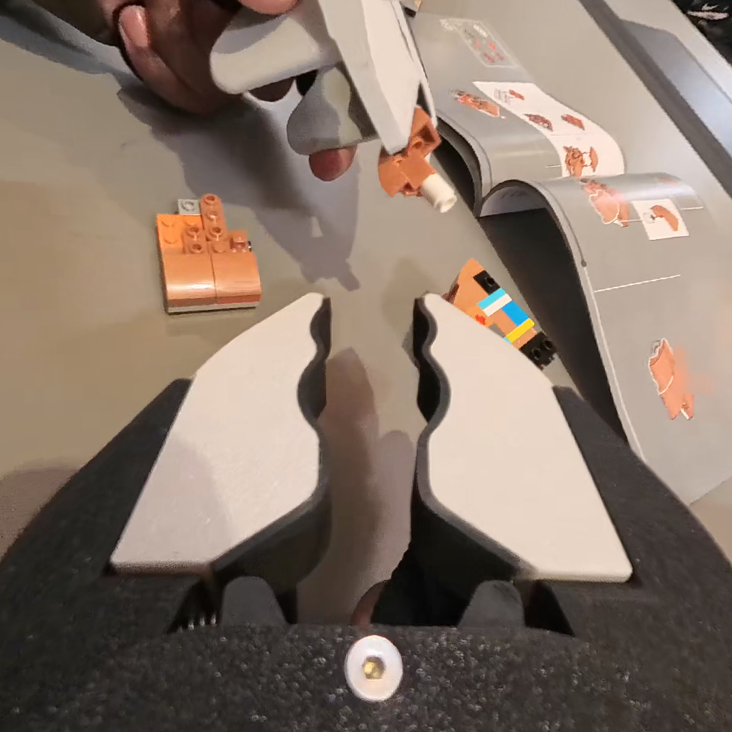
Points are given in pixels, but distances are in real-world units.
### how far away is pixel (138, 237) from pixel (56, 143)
2 inches

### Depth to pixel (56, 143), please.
8 inches

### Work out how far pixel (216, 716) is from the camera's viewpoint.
2 inches

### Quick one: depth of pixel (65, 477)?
6 inches

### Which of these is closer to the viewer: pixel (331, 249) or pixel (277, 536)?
Pixel (277, 536)

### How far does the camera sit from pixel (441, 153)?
11 inches

